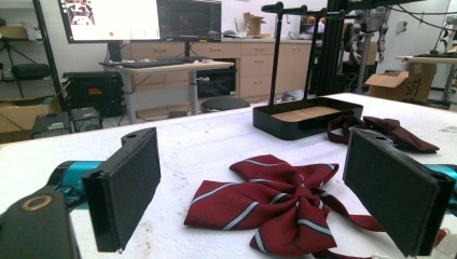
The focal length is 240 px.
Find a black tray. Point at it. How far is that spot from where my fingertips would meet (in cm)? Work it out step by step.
Where the fingertips would meet: at (248, 145), depth ≈ 11.4 cm
Black tray: at (288, 131), depth ≈ 34.7 cm
Forward = object depth - fingertip depth = 34.7 - 11.4 = 23.3 cm
Right of the fingertips ≈ 7.8 cm
Down from the fingertips ≈ -0.5 cm
Distance = √(forward² + right² + down²) = √(23.3² + 7.8² + (-0.5)²) = 24.6 cm
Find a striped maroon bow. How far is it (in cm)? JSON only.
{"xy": [279, 203], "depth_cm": 19.2}
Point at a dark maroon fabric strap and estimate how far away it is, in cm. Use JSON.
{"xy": [387, 126], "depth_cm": 36.4}
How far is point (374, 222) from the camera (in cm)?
17.7
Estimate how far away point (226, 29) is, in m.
2.955
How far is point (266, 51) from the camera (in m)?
3.036
